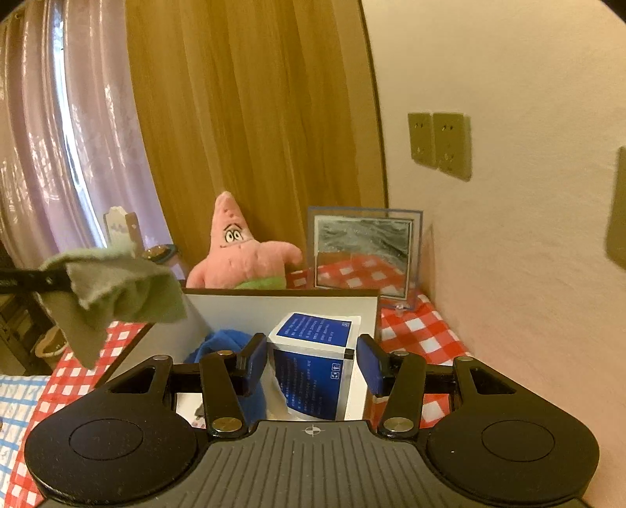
Input: Give a pixel on a pink star plush, and its distance along the optical axis in cm.
Output: (x=238, y=254), 53 centimeters
Input: Locate the red checked tablecloth and estimate the distance from the camera (cm).
Output: (x=414, y=332), 46 centimeters
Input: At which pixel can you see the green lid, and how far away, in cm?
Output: This image doesn't seem to have a green lid in it.
